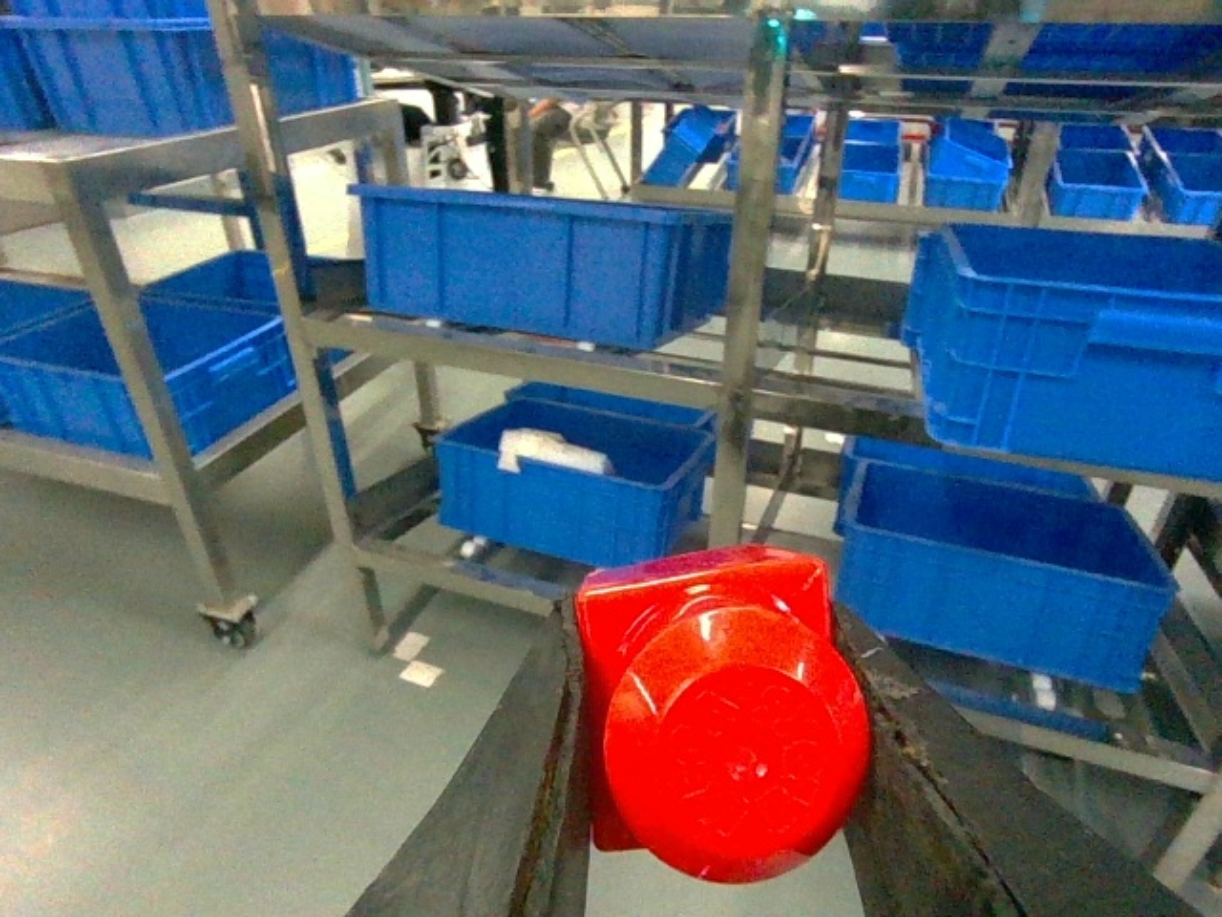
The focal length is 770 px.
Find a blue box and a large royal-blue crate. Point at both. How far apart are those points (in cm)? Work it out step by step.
Blue box: pixel (1072, 344), depth ≈ 66.4 cm
Large royal-blue crate: pixel (625, 516), depth ≈ 122.8 cm
Offset across the image ≈ 42.6 cm
Depth offset = 122.8 - 66.4 = 56.4 cm
Distance = sqrt(offset across the image^2 + depth offset^2) = sqrt(42.6^2 + 56.4^2) = 70.7 cm
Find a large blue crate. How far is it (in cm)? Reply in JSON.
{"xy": [617, 276], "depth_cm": 97.5}
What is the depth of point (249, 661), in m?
1.469
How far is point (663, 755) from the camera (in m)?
0.075
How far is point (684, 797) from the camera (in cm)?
7.5
